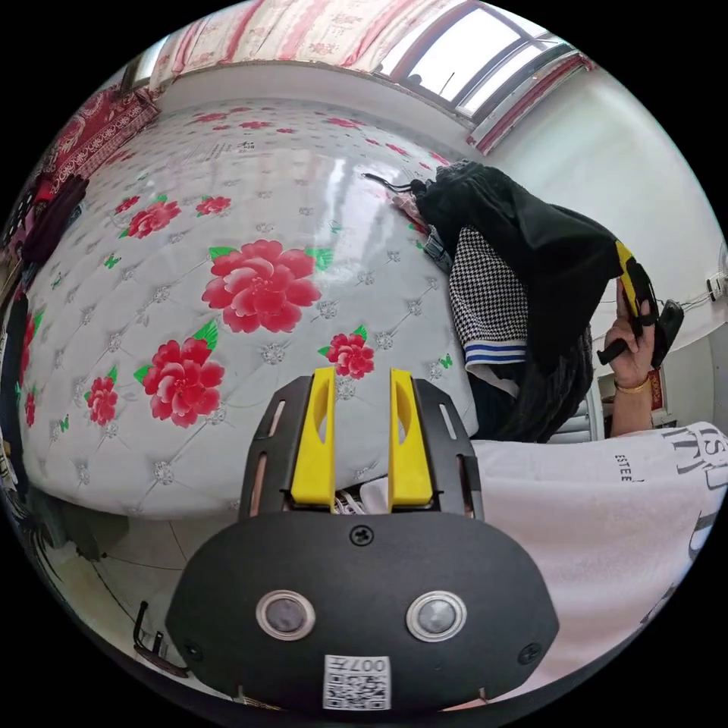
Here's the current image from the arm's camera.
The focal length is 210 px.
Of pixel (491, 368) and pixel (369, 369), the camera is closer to pixel (369, 369).
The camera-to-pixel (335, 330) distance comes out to 0.339 m.
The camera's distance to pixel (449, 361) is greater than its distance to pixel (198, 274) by 0.152 m.
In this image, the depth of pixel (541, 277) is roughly 0.343 m.
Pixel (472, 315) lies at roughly 0.432 m from the camera.
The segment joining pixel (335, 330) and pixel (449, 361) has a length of 0.242 m.
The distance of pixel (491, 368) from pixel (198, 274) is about 0.610 m.
